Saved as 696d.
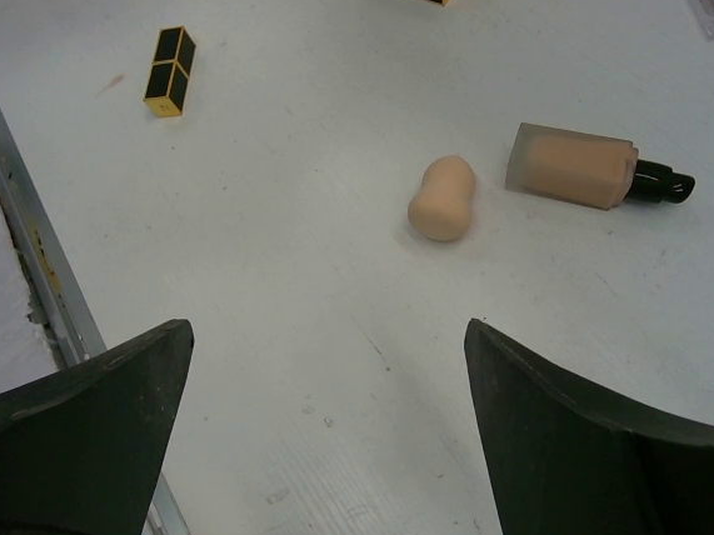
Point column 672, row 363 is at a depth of 26.7 centimetres.
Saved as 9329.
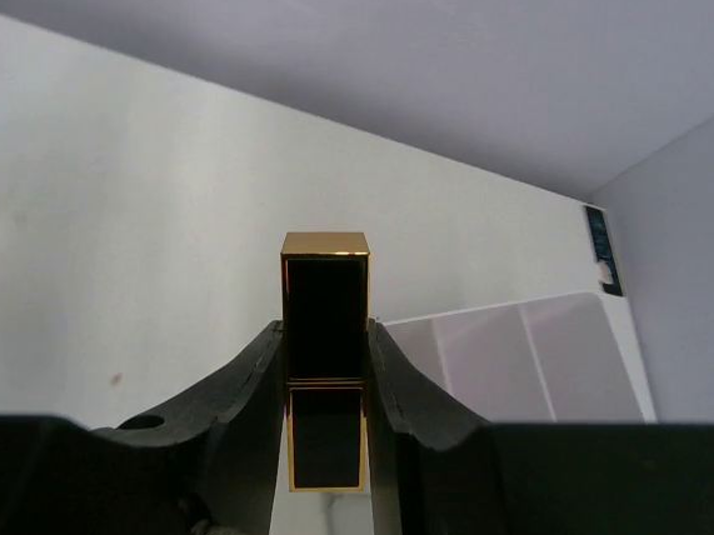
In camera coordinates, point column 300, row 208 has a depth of 39.5 centimetres.
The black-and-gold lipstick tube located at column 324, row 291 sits 12.6 centimetres from the camera.
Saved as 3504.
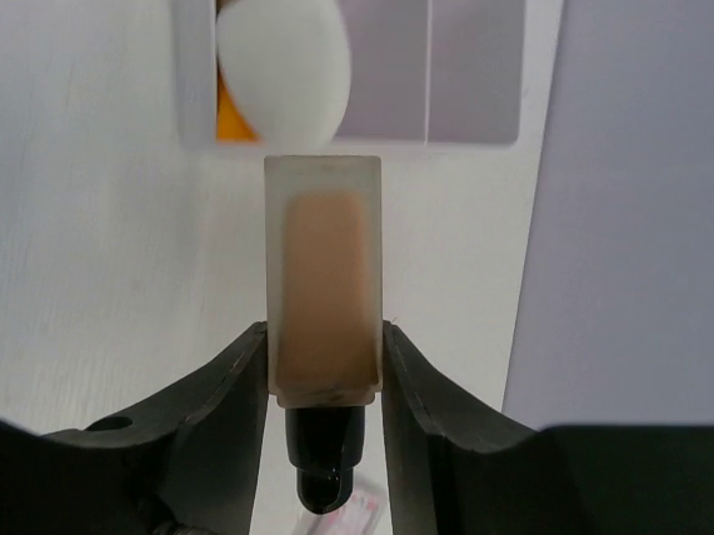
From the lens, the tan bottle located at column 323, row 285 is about 13.4 centimetres away.
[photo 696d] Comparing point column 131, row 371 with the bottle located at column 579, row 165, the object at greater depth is the bottle located at column 579, row 165.
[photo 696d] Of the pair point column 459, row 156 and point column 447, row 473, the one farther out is point column 459, row 156.
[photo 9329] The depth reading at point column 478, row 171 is 51.0 centimetres.
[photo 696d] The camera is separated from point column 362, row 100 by 37.3 centimetres.
